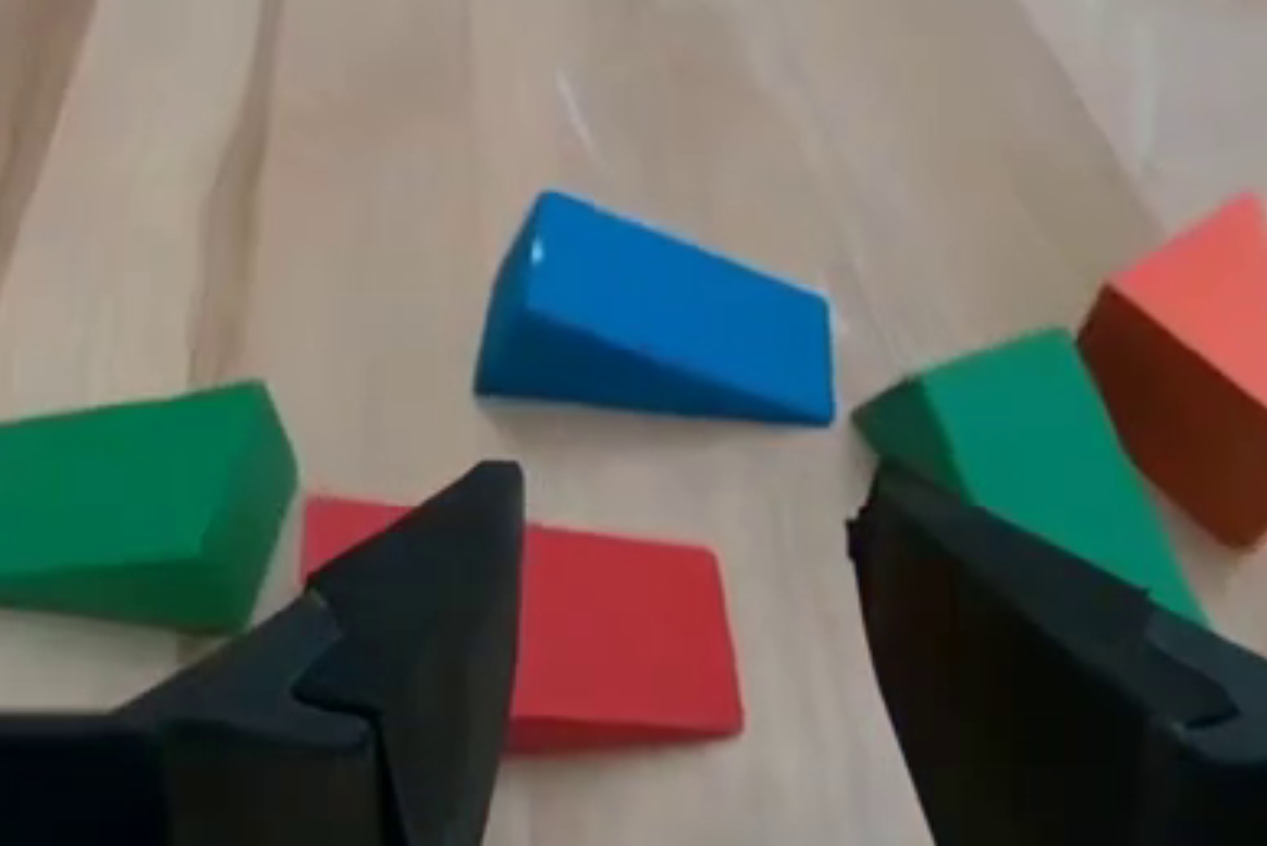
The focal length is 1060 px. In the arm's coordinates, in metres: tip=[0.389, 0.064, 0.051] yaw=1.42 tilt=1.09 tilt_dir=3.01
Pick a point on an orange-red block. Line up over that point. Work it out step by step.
Orange-red block: pixel (1216, 360)
Where the gripper would land: (693, 693)
Error right in the picture ≈ 0.082 m
Error up in the picture ≈ 0.043 m
Picture right, in the arm's axes = (cos(yaw), sin(yaw)) = (cos(1.42), sin(1.42)) = (0.150, 0.989)
Picture up, in the arm's axes = (-sin(yaw), cos(yaw)) = (-0.989, 0.150)
Move = error right · picture right + error up · picture up = 0.082 · (0.150, 0.989) + 0.043 · (-0.989, 0.150) = (-0.030, 0.088) m
Target = tip + move = (0.389, 0.064) + (-0.030, 0.088) = (0.359, 0.152) m
Length of the move = √((-0.030)² + 0.088²) = 0.093 m
Lined up to begin with (within 0.02 m)? 0.093 ≥ 0.02, so no
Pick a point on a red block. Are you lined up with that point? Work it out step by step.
Red block: pixel (595, 638)
Where the gripper would land: (693, 693)
Error right in the picture ≈ -0.013 m
Error up in the picture ≈ 0.006 m
Picture right, in the arm's axes = (cos(yaw), sin(yaw)) = (cos(1.42), sin(1.42)) = (0.150, 0.989)
Picture up, in the arm's axes = (-sin(yaw), cos(yaw)) = (-0.989, 0.150)
Move = error right · picture right + error up · picture up = -0.013 · (0.150, 0.989) + 0.006 · (-0.989, 0.150) = (-0.008, -0.012) m
Target = tip + move = (0.389, 0.064) + (-0.008, -0.012) = (0.381, 0.052) m
Length of the move = √((-0.008)² + (-0.012)²) = 0.014 m
Lined up (within 0.02 m)? 0.014 < 0.02, so yes
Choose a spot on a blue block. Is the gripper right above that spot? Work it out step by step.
Blue block: pixel (644, 328)
Where the gripper would land: (693, 693)
Error right in the picture ≈ -0.005 m
Error up in the picture ≈ 0.059 m
Picture right, in the arm's axes = (cos(yaw), sin(yaw)) = (cos(1.42), sin(1.42)) = (0.150, 0.989)
Picture up, in the arm's axes = (-sin(yaw), cos(yaw)) = (-0.989, 0.150)
Move = error right · picture right + error up · picture up = -0.005 · (0.150, 0.989) + 0.059 · (-0.989, 0.150) = (-0.059, 0.004) m
Target = tip + move = (0.389, 0.064) + (-0.059, 0.004) = (0.330, 0.068) m
Length of the move = √((-0.059)² + 0.004²) = 0.059 m
Lined up (within 0.02 m)? 0.059 ≥ 0.02, so no
